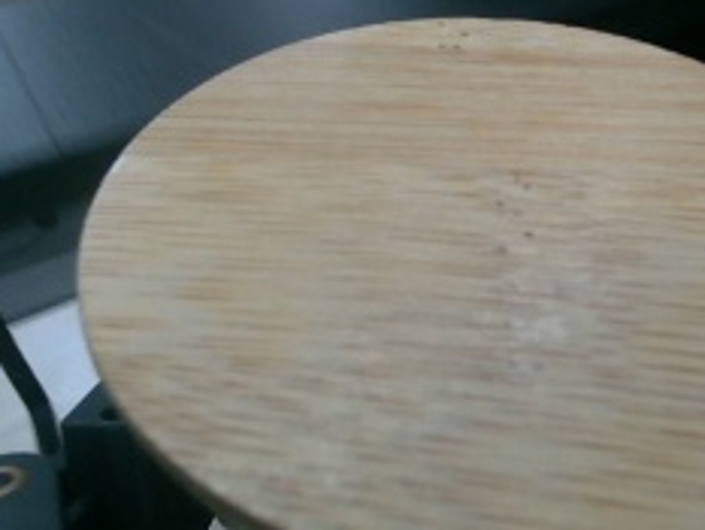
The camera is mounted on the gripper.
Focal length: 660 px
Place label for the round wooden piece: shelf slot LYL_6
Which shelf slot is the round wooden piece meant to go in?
The round wooden piece should go in shelf slot LYL_6.
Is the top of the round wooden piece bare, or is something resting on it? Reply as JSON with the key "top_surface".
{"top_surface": "bare"}
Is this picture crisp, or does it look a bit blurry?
A bit blurry
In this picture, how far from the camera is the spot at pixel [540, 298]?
6.8 cm
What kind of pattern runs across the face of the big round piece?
Fine streaky wood grain
